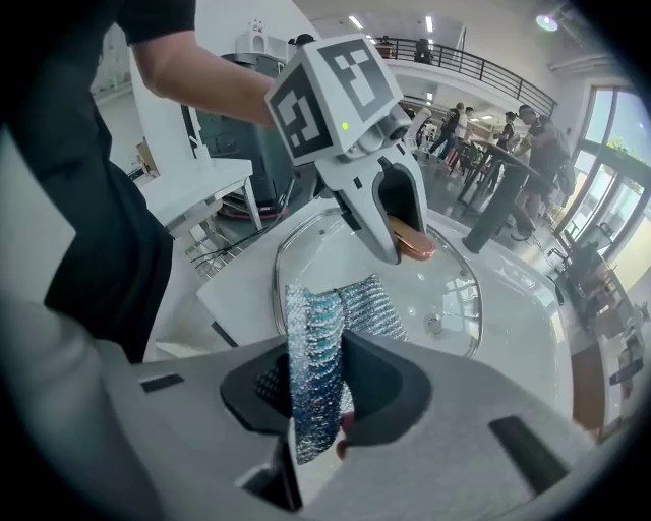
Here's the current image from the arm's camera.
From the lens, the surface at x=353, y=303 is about 4.8 in away.
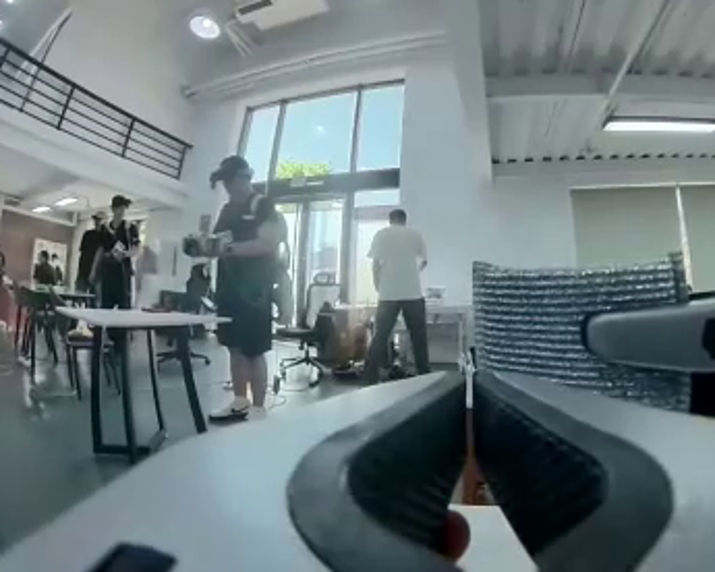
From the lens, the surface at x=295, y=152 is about 212.5 in away.
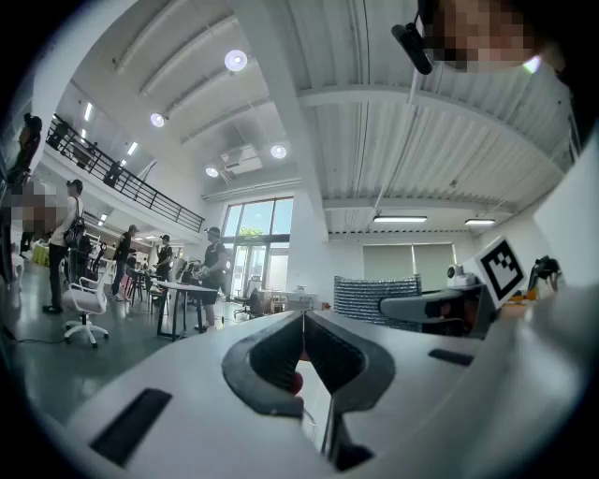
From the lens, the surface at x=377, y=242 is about 168.3 in away.
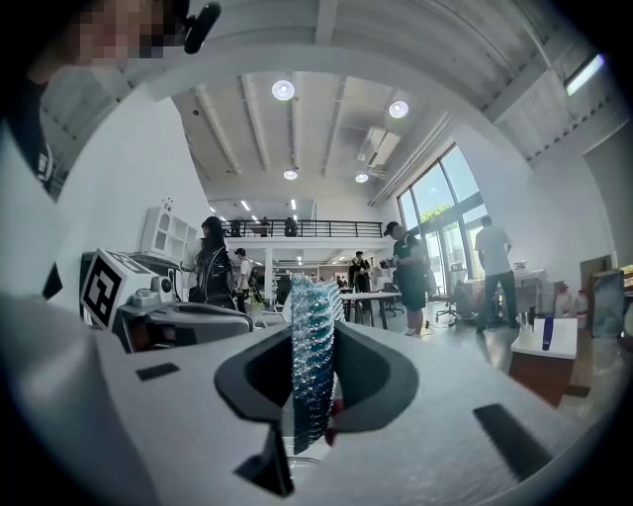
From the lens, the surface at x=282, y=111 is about 142.3 in away.
